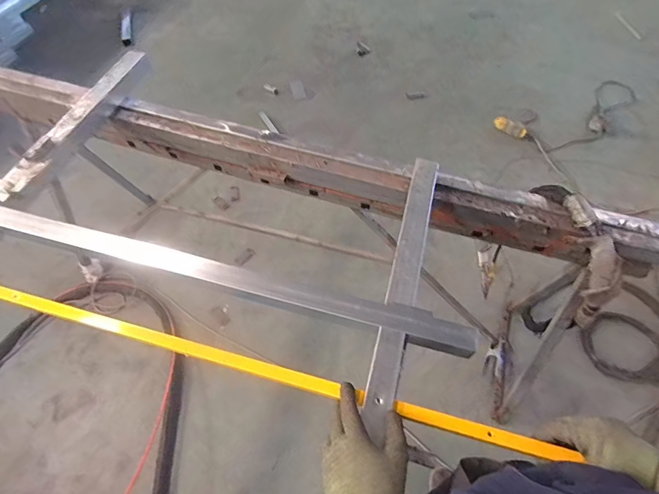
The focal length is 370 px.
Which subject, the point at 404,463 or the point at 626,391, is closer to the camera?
the point at 404,463

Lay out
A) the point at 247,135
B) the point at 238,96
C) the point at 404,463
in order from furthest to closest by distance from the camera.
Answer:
the point at 238,96 > the point at 247,135 > the point at 404,463

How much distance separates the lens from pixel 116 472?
1196 millimetres

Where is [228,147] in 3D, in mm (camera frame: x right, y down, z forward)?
(-253, -253, 944)

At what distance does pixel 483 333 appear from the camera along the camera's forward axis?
133.4 cm

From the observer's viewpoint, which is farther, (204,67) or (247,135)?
(204,67)

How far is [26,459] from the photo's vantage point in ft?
4.07

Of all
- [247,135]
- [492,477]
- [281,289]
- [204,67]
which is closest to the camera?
[492,477]

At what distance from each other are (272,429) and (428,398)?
1.828 feet

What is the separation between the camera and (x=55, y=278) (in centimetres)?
148.7

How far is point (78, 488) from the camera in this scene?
3.855 feet

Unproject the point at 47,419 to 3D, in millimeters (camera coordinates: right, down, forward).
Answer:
(-966, 592, 1296)

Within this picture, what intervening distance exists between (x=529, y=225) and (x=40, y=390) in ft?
5.41

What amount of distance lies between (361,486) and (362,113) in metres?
2.16

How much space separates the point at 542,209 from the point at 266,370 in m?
0.68

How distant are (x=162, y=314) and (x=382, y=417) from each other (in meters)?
1.23

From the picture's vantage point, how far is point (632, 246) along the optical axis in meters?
0.76

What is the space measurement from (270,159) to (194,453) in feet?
3.27

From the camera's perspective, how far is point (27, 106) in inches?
41.69

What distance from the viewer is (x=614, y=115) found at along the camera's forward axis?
2.05 m

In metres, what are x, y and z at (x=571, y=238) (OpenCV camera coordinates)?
(0.509, -0.018, 0.777)

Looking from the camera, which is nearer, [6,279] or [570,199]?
[570,199]

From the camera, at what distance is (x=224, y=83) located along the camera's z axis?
2457 mm
